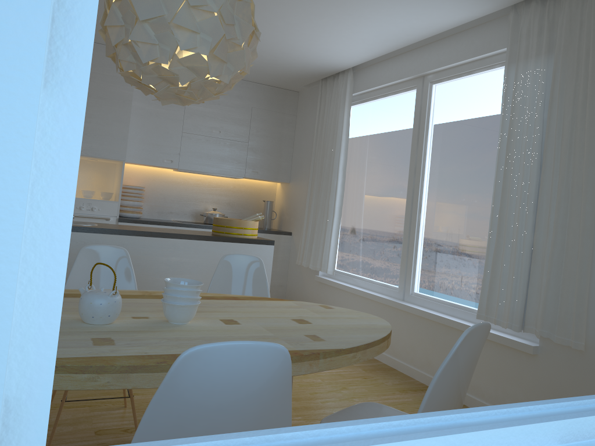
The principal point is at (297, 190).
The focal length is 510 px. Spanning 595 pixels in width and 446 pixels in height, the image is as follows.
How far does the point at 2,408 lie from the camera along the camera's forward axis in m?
0.33

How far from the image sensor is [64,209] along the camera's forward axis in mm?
345

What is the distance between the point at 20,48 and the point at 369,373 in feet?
13.4

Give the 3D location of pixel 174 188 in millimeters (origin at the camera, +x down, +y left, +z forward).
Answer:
(-25, 1474, 6166)

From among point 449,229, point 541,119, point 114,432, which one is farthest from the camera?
point 449,229

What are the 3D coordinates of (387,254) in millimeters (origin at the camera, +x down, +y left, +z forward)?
(572, -809, 4633)

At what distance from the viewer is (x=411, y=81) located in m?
4.54

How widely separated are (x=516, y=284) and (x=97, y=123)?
4.16m

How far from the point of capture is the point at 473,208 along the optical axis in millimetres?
3773

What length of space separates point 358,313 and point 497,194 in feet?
4.74

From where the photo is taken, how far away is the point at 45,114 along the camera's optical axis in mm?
340

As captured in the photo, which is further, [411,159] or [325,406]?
[411,159]

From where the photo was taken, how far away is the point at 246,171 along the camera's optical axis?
242 inches

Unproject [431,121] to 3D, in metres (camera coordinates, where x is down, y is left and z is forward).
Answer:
(-0.58, -1.12, 4.30)

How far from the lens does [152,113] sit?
5.66 m

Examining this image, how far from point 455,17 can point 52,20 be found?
12.4 feet

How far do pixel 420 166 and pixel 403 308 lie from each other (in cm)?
117

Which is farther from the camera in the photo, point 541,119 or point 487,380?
point 487,380

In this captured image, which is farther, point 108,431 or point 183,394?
point 108,431

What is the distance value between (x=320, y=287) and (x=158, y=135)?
7.98 ft

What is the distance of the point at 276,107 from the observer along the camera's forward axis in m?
6.33

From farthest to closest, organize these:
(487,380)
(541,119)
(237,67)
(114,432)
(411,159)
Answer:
(411,159) → (487,380) → (541,119) → (114,432) → (237,67)

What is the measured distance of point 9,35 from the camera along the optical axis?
0.31 m
